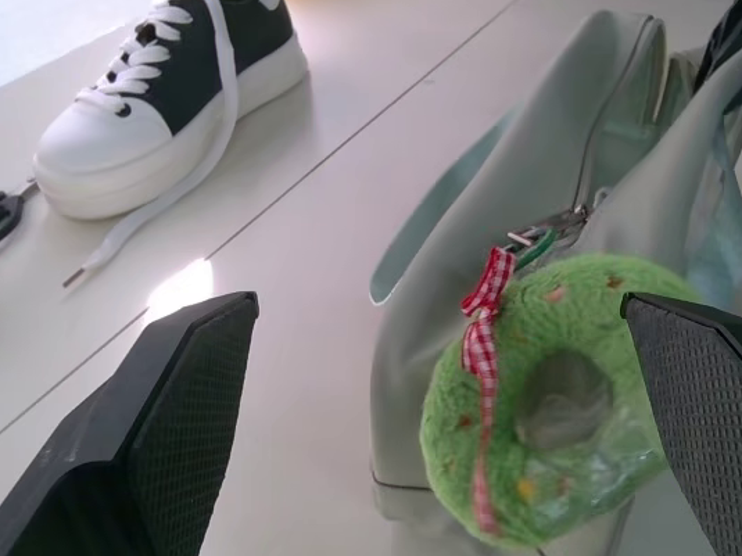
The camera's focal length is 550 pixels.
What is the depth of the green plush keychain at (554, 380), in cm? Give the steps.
Physical size ≈ 6.7 cm
Edge pixels: (522, 544), (579, 255)
Apparent size = √((579 − 522)² + (544 − 255)²) = 295 px
Distance = focal length × physical size / apparent size = 550 × 6.7 / 295 = 12.5 cm
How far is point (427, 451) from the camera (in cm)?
12.8
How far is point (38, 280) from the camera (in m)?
0.36
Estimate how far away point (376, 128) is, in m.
0.44
